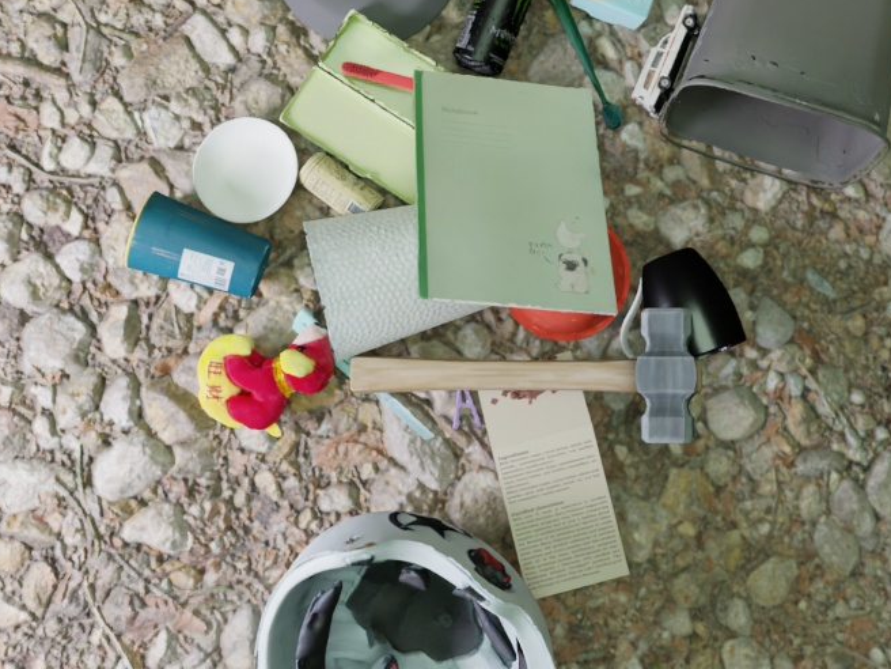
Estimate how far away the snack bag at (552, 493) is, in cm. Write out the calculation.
Opposite edges: (529, 390), (579, 588)
Physical size ≈ 19.1 cm
Size in the image = sqrt((579 - 529)^2 + (588 - 390)^2) = 204 px
Focal length ≈ 1250 px
Depth = focal length * physical size / size in the image = 1250 * 19.1 / 204 = 117.0 cm
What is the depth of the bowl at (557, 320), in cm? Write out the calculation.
Opposite edges: (521, 326), (623, 243)
Physical size ≈ 12.7 cm
Size in the image = sqrt((623 - 521)^2 + (326 - 243)^2) = 132 px
Depth = focal length * physical size / size in the image = 1250 * 12.7 / 132 = 120.3 cm
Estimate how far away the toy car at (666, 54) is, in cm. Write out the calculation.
Opposite edges: (691, 4), (645, 111)
Physical size ≈ 11.7 cm
Size in the image = sqrt((691 - 645)^2 + (111 - 4)^2) = 116 px
Depth = focal length * physical size / size in the image = 1250 * 11.7 / 116 = 126.1 cm
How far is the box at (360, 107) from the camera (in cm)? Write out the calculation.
Opposite edges: (280, 113), (416, 199)
Physical size ≈ 15.8 cm
Size in the image = sqrt((416 - 280)^2 + (199 - 113)^2) = 161 px
Depth = focal length * physical size / size in the image = 1250 * 15.8 / 161 = 122.7 cm
